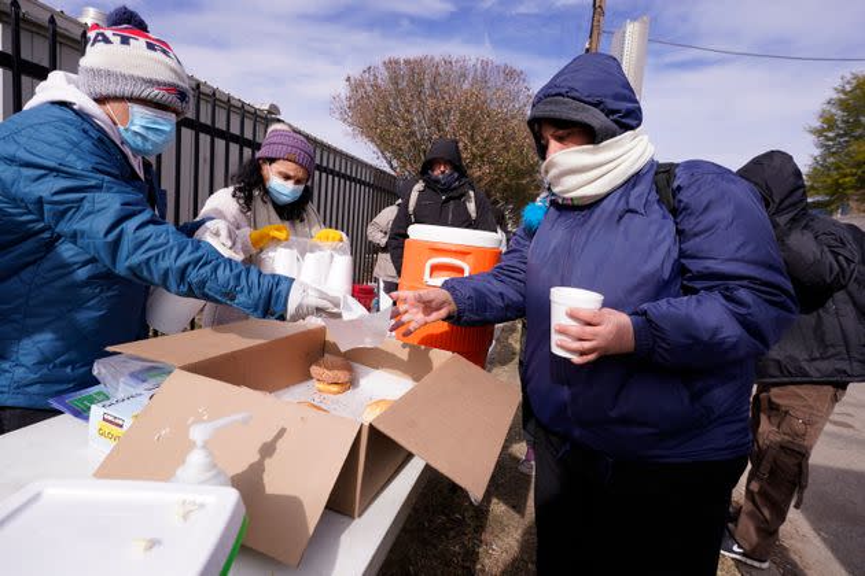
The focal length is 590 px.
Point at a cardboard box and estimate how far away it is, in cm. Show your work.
Pixel: (301, 435)
Edges: (136, 418), (507, 431)
Span in pixels = √((507 - 136)² + (431 - 418)²) = 371 px
True span ≈ 71.0 cm
Distance = focal length · true span / span in pixels = 590 · 71.0 / 371 = 112.9 cm
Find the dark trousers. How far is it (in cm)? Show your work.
Pixel: (780, 457)
Edges: (750, 556), (803, 384)
Span in pixels = √((803 - 750)² + (556 - 384)²) = 180 px
True span ≈ 70.1 cm
Distance = focal length · true span / span in pixels = 590 · 70.1 / 180 = 229.8 cm
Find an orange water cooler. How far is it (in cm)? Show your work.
Pixel: (441, 266)
Edges: (442, 226), (457, 353)
Span in pixels = √((457 - 442)² + (353 - 226)²) = 128 px
True span ≈ 42.4 cm
Distance = focal length · true span / span in pixels = 590 · 42.4 / 128 = 195.4 cm
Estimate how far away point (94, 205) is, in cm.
127.1
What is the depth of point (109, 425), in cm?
121.0
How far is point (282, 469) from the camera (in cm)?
103.7
